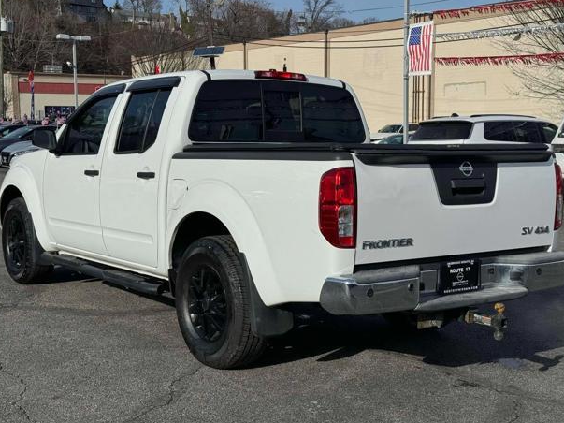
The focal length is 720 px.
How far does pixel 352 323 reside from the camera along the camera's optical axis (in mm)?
6261

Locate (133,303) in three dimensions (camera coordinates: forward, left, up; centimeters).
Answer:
(676, 139, -86)

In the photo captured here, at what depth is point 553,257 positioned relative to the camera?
15.8 ft

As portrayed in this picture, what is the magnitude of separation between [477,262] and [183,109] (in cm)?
239

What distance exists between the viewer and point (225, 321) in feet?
15.7

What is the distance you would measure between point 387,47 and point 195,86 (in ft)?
122

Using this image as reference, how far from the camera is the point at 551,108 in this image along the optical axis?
1268 inches

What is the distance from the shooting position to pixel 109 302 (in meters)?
6.78

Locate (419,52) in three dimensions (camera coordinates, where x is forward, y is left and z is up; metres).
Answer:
(16.47, -3.15, 3.64)

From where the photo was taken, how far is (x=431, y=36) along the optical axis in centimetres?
1621

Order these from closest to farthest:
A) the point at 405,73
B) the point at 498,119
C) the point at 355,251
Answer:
the point at 355,251
the point at 498,119
the point at 405,73

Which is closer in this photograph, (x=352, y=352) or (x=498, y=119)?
(x=352, y=352)

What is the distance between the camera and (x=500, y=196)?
15.3 ft

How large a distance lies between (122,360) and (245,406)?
4.03 feet

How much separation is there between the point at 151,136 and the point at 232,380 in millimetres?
1999

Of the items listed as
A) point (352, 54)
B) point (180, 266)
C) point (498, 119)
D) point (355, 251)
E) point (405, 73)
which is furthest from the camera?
point (352, 54)

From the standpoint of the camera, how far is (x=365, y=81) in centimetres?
4287

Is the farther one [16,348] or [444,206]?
[16,348]

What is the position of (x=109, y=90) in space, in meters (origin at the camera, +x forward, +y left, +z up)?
(6.26, 1.49, 1.05)

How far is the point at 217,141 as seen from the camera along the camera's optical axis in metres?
5.55

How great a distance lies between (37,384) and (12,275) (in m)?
3.22

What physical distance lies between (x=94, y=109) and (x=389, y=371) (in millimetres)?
3517
